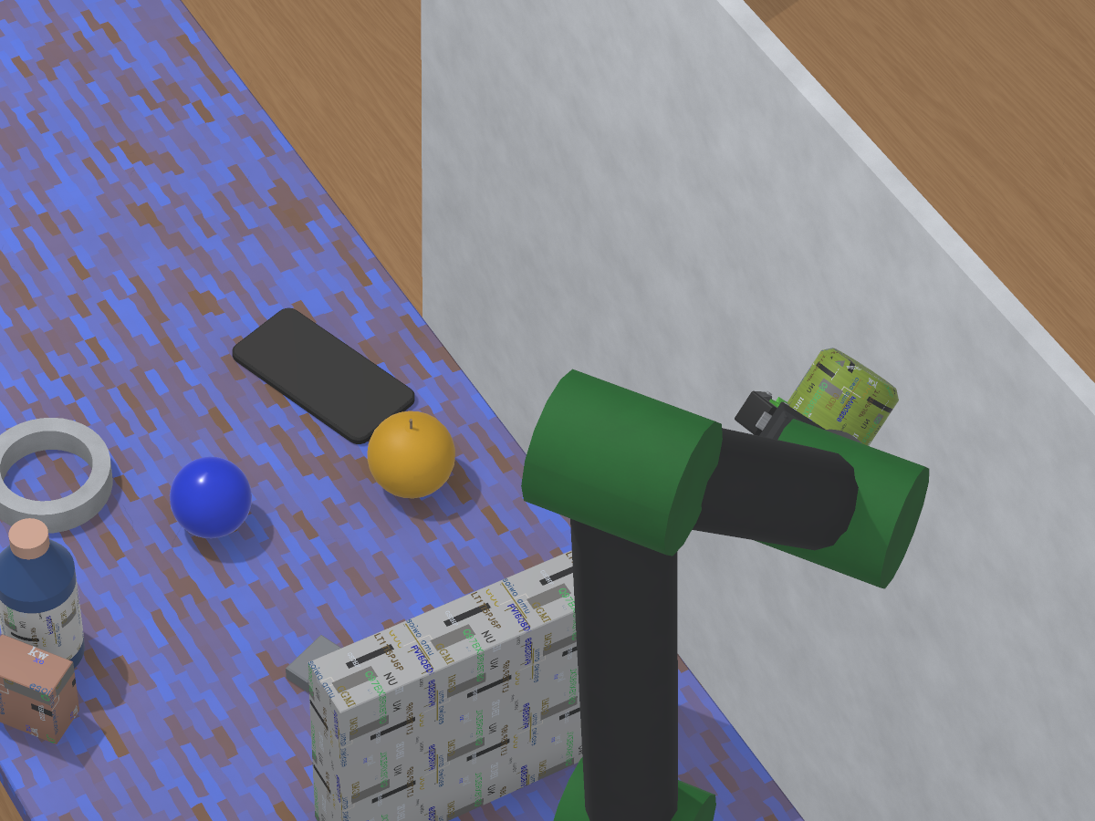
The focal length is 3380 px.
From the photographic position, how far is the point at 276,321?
2.920 m

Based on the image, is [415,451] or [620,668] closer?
[620,668]

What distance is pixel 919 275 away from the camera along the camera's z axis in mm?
2787

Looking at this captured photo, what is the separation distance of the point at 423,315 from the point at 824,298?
39.63 inches

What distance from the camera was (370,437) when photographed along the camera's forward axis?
9.320 ft

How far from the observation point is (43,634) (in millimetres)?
2627

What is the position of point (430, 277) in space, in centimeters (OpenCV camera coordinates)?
(-13.2, -15.0, 382.3)

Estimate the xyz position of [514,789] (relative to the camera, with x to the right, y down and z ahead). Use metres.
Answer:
(-0.026, 0.292, 2.610)

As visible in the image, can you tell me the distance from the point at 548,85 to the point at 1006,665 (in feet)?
2.559

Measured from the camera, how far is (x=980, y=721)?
9.846ft

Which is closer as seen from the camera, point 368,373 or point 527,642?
point 527,642

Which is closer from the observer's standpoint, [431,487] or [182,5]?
[431,487]

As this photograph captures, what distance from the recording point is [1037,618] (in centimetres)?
283.0

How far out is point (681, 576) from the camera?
349.5 cm

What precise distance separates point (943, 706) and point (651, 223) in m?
0.542

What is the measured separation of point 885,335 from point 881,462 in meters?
0.736

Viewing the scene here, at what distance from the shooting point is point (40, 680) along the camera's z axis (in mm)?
2590

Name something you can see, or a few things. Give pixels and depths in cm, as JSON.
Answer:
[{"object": "box", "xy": [36, 690], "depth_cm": 258.5}, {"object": "phone", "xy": [322, 375], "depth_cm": 288.0}]
